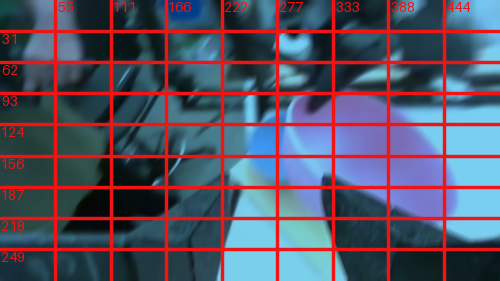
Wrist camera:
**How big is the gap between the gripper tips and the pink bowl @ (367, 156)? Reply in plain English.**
The pink bowl @ (367, 156) is located 0.185 meters from the end effector's fingertips.

